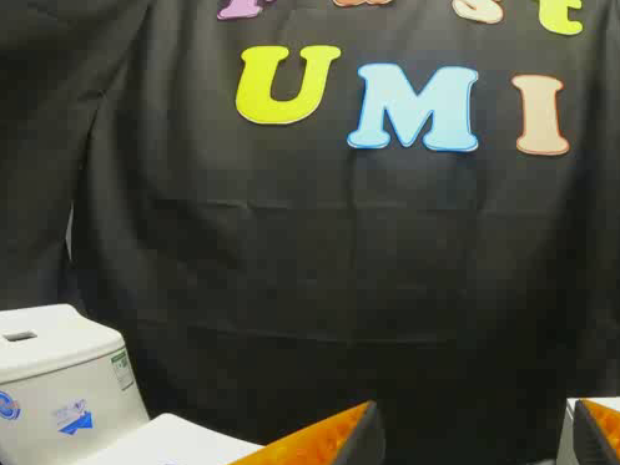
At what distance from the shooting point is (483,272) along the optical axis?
1007 millimetres

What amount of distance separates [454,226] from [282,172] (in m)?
0.500

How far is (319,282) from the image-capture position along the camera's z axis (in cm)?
108.3

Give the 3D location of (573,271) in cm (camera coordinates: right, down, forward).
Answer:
(71.8, 12.8, 95.6)

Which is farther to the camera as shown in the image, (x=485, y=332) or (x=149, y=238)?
(x=149, y=238)

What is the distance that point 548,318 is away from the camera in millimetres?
968

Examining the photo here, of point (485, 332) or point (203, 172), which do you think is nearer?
point (485, 332)

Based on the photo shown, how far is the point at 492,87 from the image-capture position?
1.045 metres

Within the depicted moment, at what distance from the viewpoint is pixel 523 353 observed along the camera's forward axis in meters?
0.978

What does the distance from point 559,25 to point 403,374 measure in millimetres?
1363

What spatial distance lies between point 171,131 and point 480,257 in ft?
3.306

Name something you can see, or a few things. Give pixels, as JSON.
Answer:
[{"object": "white tank", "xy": [35, 368]}, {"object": "toilet lid", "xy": [181, 454]}]

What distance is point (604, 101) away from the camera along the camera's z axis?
3.028 ft

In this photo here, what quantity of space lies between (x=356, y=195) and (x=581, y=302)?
2.375 feet

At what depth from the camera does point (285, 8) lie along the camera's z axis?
3.941ft

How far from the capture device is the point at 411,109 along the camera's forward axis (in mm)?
1084

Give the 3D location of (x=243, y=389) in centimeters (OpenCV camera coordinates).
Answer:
(-22.9, 49.5, 110.3)
